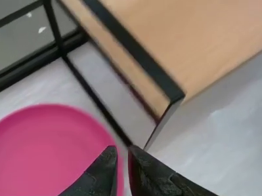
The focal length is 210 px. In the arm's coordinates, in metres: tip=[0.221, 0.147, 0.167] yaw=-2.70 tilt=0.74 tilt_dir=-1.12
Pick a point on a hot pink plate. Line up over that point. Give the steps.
Hot pink plate: at (33, 154)
Where the gripper would land: (112, 187)
Gap right in the picture: about -0.109 m
Gap up in the picture: about 0.041 m
Picture right, in the arm's axes = (cos(yaw), sin(yaw)) = (cos(-2.70), sin(-2.70)) = (-0.904, -0.427)
Picture up, in the arm's axes = (-sin(yaw), cos(yaw)) = (0.427, -0.904)
Move = gap right * picture right + gap up * picture up = -0.109 * (-0.904, -0.427) + 0.041 * (0.427, -0.904) = (0.116, 0.009) m
Goal = tip + move = (0.221, 0.147) + (0.116, 0.009) = (0.337, 0.156) m
Distance to move = sqrt(0.116^2 + 0.009^2) = 0.116 m
Lined up before the move (within 0.02 m)? 0.116 >= 0.02, so no
